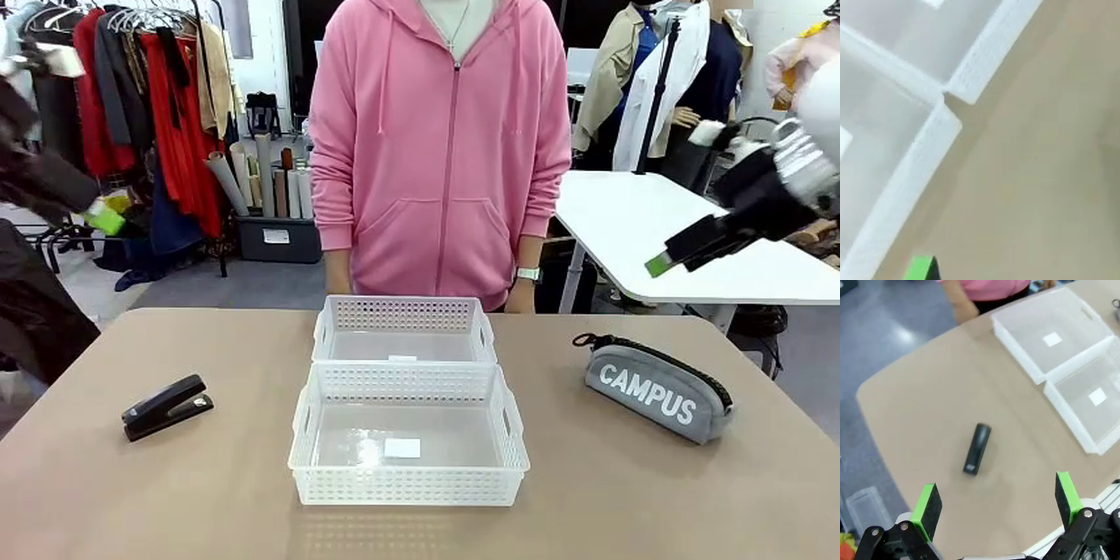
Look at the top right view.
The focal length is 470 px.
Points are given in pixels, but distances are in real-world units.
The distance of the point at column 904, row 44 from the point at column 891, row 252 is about 9in.
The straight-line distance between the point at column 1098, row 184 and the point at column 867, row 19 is 14in.
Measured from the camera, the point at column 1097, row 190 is 16in away.
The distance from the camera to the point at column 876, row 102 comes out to 21in.
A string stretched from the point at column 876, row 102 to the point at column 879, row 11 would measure 5in.
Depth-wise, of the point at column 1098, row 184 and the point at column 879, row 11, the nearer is the point at column 1098, row 184.
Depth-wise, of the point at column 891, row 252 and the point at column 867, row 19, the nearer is the point at column 891, row 252.
